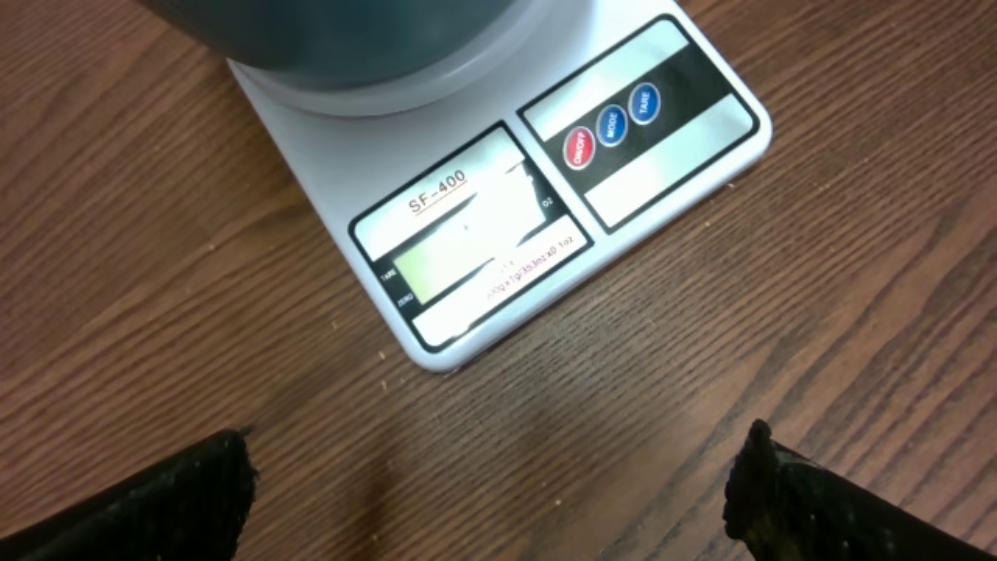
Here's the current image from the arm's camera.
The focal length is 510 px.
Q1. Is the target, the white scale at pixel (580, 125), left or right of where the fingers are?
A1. The answer is right.

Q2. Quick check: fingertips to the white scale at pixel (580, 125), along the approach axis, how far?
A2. About 11.5 cm.

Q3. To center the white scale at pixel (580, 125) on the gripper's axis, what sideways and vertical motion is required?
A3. It's 2.9 cm to the right and 4.3 cm up in the gripper's frame.

